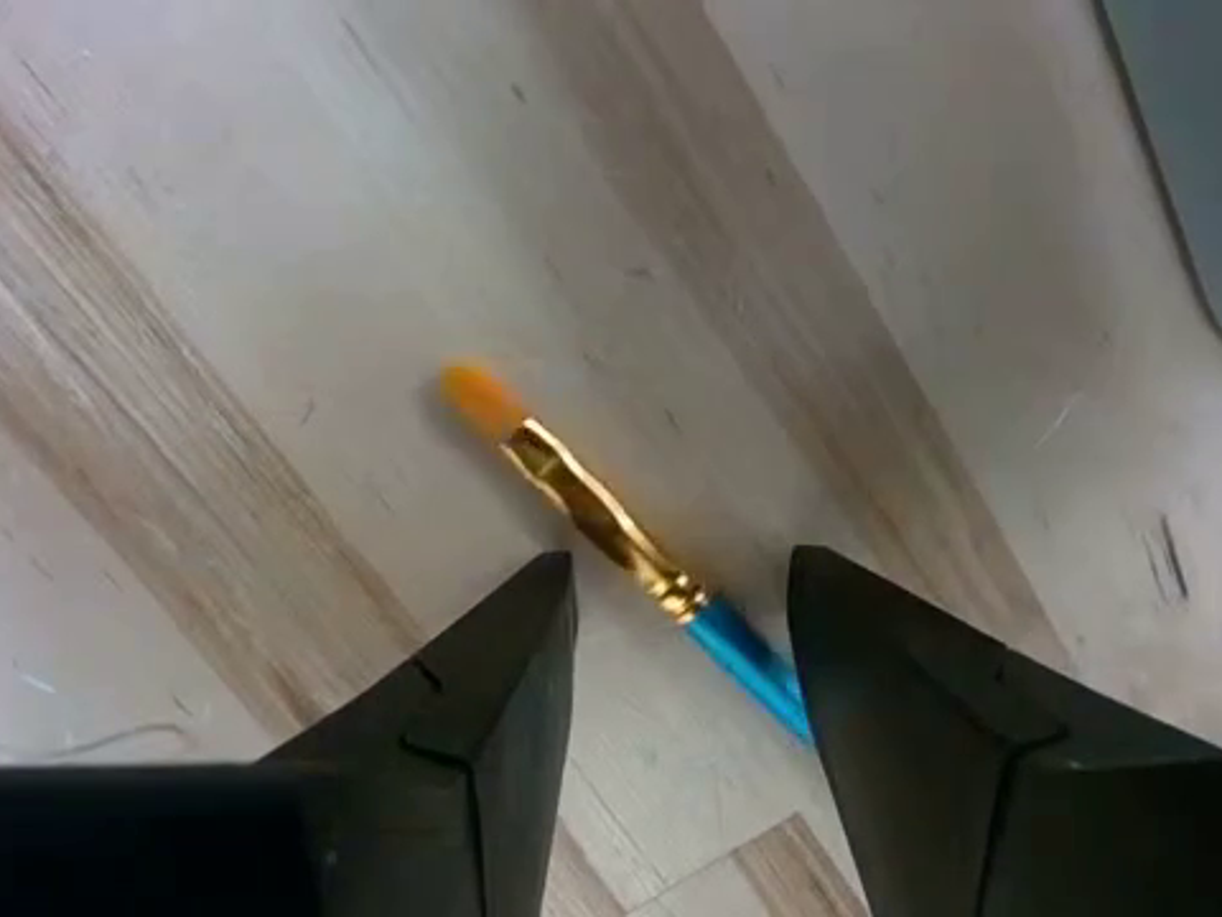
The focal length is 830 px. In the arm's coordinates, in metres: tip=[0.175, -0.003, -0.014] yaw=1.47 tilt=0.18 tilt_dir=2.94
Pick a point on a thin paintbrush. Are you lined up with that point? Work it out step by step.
Thin paintbrush: pixel (701, 610)
Spot straight below the gripper: (700, 593)
Offset right in the picture ~ 0.000 m
Offset up in the picture ~ -0.001 m
Picture right, in the arm's axes = (cos(yaw), sin(yaw)) = (cos(1.47), sin(1.47)) = (0.101, 0.995)
Picture up, in the arm's axes = (-sin(yaw), cos(yaw)) = (-0.995, 0.101)
Move = offset right * picture right + offset up * picture up = 0.000 * (0.101, 0.995) + (-0.001) * (-0.995, 0.101) = (0.001, 0.000) m
Target = tip + move = (0.175, -0.003) + (0.001, 0.000) = (0.176, -0.003) m
Distance to move = sqrt(0.001**2 + 0.000**2) = 0.001 m
Lined up (within 0.02 m)? 0.001 < 0.02, so yes
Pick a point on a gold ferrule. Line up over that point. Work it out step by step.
Gold ferrule: pixel (535, 449)
Spot straight below the gripper: (700, 593)
Offset right in the picture ~ -0.021 m
Offset up in the picture ~ 0.020 m
Picture right, in the arm's axes = (cos(yaw), sin(yaw)) = (cos(1.47), sin(1.47)) = (0.101, 0.995)
Picture up, in the arm's axes = (-sin(yaw), cos(yaw)) = (-0.995, 0.101)
Move = offset right * picture right + offset up * picture up = -0.021 * (0.101, 0.995) + 0.020 * (-0.995, 0.101) = (-0.022, -0.019) m
Target = tip + move = (0.175, -0.003) + (-0.022, -0.019) = (0.153, -0.022) m
Distance to move = sqrt((-0.022)**2 + (-0.019)**2) = 0.029 m
Lined up to begin with (within 0.02 m)? 0.029 >= 0.02, so no
